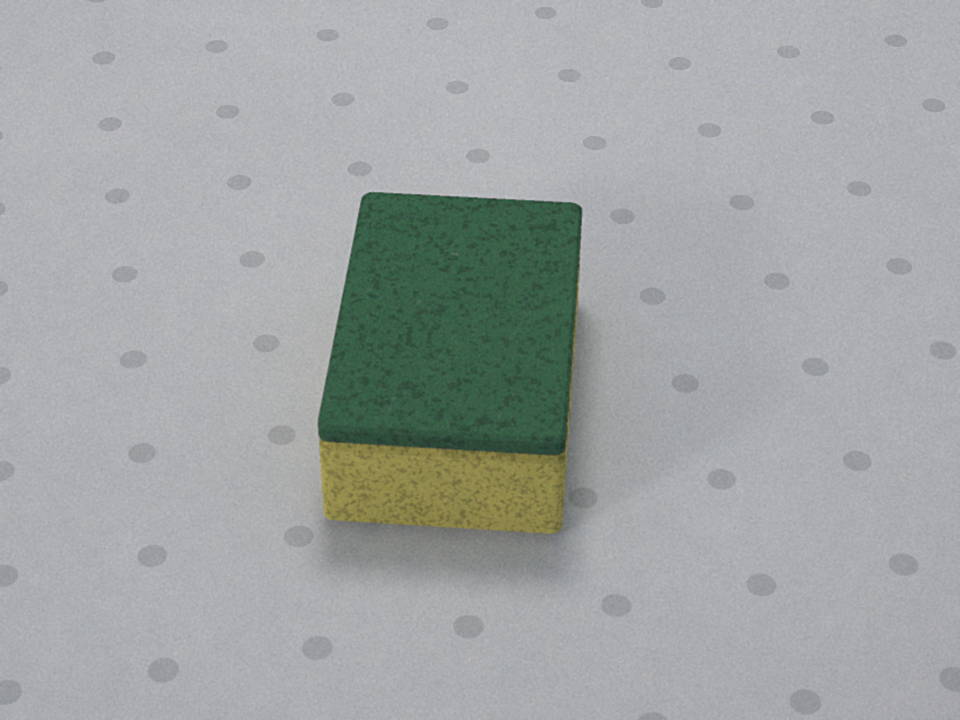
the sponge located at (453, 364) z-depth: 51.7 centimetres
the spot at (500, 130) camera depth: 64.6 centimetres
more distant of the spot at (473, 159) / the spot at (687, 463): the spot at (473, 159)
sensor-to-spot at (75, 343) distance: 57.4 centimetres
